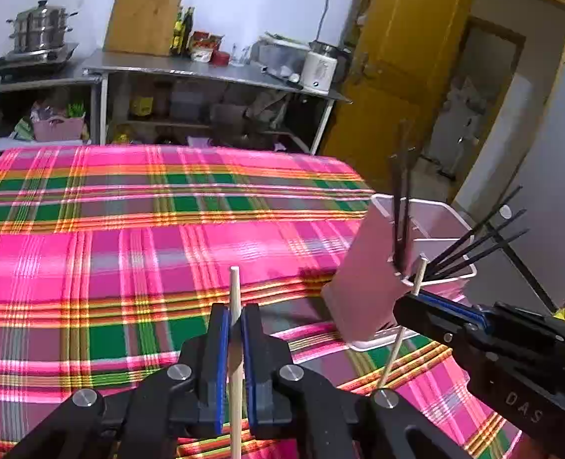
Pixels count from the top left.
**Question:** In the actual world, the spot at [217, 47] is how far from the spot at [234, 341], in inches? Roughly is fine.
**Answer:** They're about 63 in apart.

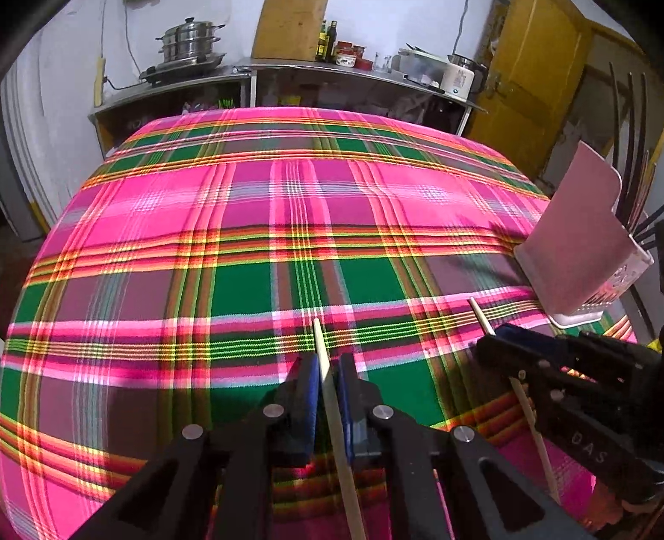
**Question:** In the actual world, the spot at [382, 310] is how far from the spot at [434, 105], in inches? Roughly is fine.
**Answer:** They're about 64 in apart.

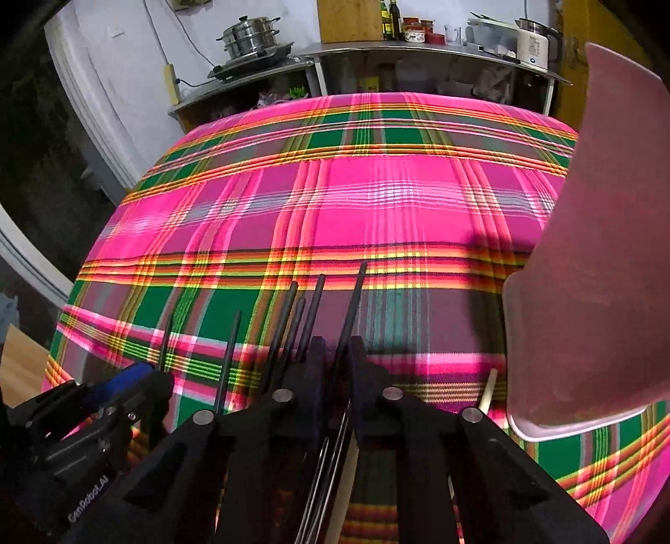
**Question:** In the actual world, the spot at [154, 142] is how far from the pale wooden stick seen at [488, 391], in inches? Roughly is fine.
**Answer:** They're about 54 in apart.

